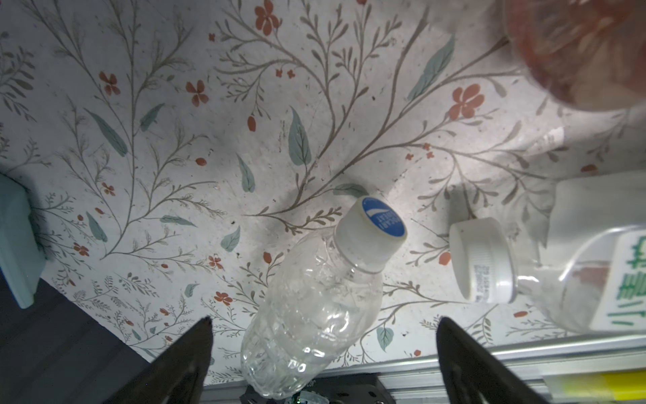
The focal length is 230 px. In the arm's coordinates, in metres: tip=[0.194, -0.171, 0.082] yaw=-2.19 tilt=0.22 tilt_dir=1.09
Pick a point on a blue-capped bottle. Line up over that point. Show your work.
Blue-capped bottle: pixel (337, 303)
Spot straight below the gripper: (343, 227)
Offset right in the picture: about 0.003 m
Offset up in the picture: about -0.006 m
Picture right, in the arm's axes = (cos(yaw), sin(yaw)) = (cos(-2.19), sin(-2.19)) = (-0.580, -0.814)
Picture up, in the arm's axes = (-sin(yaw), cos(yaw)) = (0.814, -0.580)
Move = offset right * picture right + offset up * picture up = 0.003 * (-0.580, -0.814) + (-0.006) * (0.814, -0.580) = (-0.007, 0.001) m
Goal = tip + move = (0.194, -0.171) + (-0.007, 0.001) = (0.187, -0.170) m
Distance to move = sqrt((-0.007)^2 + 0.001^2) = 0.007 m
Lined up to begin with (within 0.02 m)? 0.007 < 0.02, so yes
